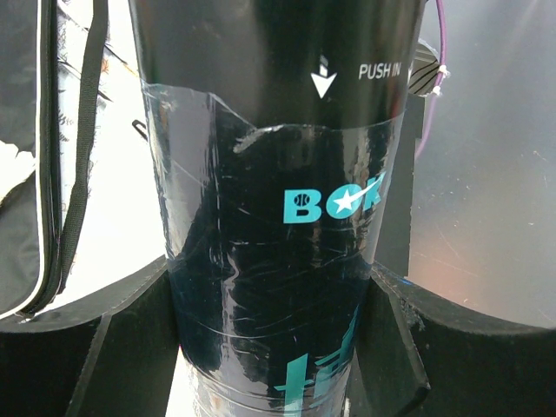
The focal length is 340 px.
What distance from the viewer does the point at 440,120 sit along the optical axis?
1.470ft

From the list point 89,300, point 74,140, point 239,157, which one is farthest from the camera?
point 74,140

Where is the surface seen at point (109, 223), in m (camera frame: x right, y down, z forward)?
(-0.171, 0.013, 0.359)

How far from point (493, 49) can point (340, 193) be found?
22.76 inches

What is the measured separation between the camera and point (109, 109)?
1.292 feet

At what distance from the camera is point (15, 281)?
0.309 meters

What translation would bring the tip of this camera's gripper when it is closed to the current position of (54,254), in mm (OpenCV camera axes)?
(-210, 23, 179)

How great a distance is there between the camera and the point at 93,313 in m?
0.076

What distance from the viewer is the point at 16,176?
1.060 ft

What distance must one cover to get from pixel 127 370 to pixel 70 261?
1.022ft

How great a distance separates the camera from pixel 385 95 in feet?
0.216

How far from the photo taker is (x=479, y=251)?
403 mm

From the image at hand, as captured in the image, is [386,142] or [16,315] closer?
[386,142]

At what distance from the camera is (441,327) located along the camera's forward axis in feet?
0.213

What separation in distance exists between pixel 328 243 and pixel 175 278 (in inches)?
1.86

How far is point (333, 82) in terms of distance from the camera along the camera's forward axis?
2.31 inches

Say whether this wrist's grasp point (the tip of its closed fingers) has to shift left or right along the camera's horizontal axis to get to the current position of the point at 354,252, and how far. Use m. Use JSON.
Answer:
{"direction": "right", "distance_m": 0.022}

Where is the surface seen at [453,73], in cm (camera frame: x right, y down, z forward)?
(25.5, -19.4, 47.3)

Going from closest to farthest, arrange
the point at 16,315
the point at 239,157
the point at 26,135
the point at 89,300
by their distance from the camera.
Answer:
the point at 239,157
the point at 89,300
the point at 16,315
the point at 26,135

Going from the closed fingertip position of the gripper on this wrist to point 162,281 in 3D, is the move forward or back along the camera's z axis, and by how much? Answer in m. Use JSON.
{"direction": "back", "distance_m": 0.045}

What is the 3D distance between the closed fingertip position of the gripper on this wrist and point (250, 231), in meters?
0.078

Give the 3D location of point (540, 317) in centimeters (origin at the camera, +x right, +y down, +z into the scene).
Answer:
(31.2, 12.2, 39.0)

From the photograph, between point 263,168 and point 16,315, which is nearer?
point 263,168

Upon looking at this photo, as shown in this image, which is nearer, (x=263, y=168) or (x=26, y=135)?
(x=263, y=168)

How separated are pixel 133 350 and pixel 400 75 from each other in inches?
3.42

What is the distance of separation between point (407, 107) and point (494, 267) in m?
0.225
